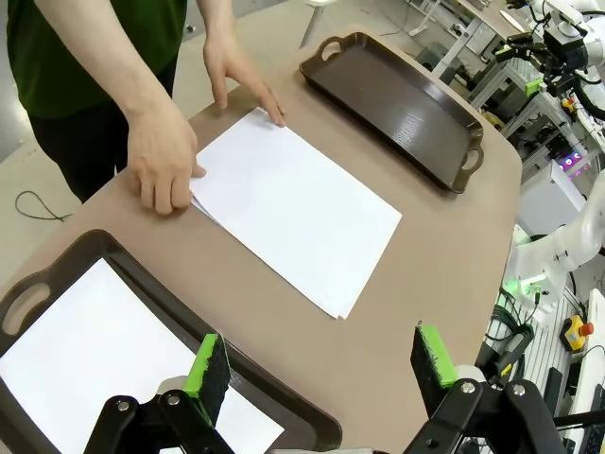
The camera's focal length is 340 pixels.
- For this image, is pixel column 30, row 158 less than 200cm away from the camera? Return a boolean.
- true
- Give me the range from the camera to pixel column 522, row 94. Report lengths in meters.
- 2.022m
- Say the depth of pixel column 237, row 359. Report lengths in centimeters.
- 35.9cm
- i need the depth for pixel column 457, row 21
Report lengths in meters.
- 3.012m
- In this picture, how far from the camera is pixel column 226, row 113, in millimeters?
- 521mm
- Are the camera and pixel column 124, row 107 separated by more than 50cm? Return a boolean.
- false
